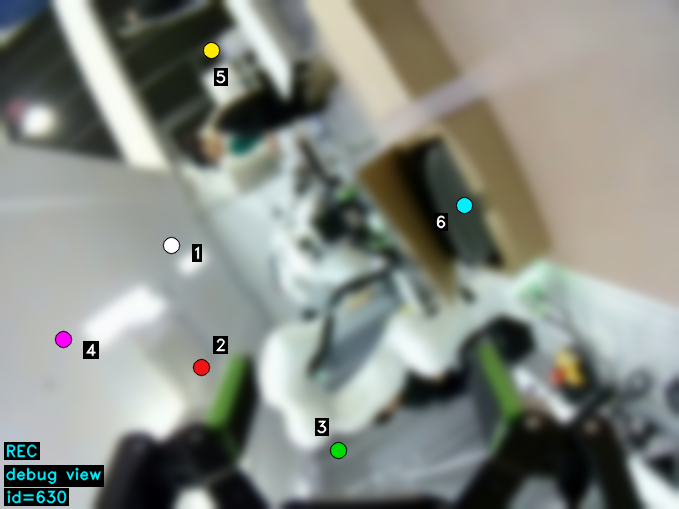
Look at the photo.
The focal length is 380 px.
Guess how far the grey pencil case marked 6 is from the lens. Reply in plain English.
0.59 meters or so.

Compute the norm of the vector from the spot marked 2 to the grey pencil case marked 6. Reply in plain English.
They're about 3.12 meters apart.

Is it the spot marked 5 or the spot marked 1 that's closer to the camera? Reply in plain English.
The spot marked 1.

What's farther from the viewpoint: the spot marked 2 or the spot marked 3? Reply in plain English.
My answer is the spot marked 3.

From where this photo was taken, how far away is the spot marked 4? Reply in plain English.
The spot marked 4 sits about 1.82 meters away.

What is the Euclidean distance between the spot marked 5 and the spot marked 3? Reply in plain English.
6.07 meters or so.

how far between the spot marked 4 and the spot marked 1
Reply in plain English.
About 2.41 meters apart.

